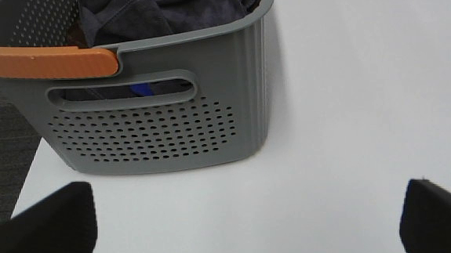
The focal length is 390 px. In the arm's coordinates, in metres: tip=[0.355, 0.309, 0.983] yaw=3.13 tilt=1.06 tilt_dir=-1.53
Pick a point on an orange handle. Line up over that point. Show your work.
Orange handle: at (51, 63)
Going straight down, the gripper lands: below the image
Error right in the image ≈ -0.146 m
Error up in the image ≈ 0.149 m
Image right, in the arm's axes = (cos(yaw), sin(yaw)) = (cos(3.13), sin(3.13)) = (-1.000, 0.012)
Image up, in the arm's axes = (-sin(yaw), cos(yaw)) = (-0.012, -1.000)
Move = error right · image right + error up · image up = -0.146 · (-1.000, 0.012) + 0.149 · (-0.012, -1.000) = (0.144, -0.151) m
Goal = tip + move = (0.355, 0.309) + (0.144, -0.151) = (0.499, 0.158) m
Distance to move = √(0.144² + (-0.151)²) = 0.209 m
Already lined up (within 0.02 m)? 0.209 ≥ 0.02, so no
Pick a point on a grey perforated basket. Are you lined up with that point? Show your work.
Grey perforated basket: at (213, 123)
Going straight down, the gripper lands: below the image
Error right in the image ≈ -0.045 m
Error up in the image ≈ 0.167 m
Image right, in the arm's axes = (cos(yaw), sin(yaw)) = (cos(3.13), sin(3.13)) = (-1.000, 0.012)
Image up, in the arm's axes = (-sin(yaw), cos(yaw)) = (-0.012, -1.000)
Move = error right · image right + error up · image up = -0.045 · (-1.000, 0.012) + 0.167 · (-0.012, -1.000) = (0.043, -0.168) m
Goal = tip + move = (0.355, 0.309) + (0.043, -0.168) = (0.398, 0.141) m
Distance to move = √(0.043² + (-0.168)²) = 0.173 m
Lined up (within 0.02 m)? 0.173 ≥ 0.02, so no
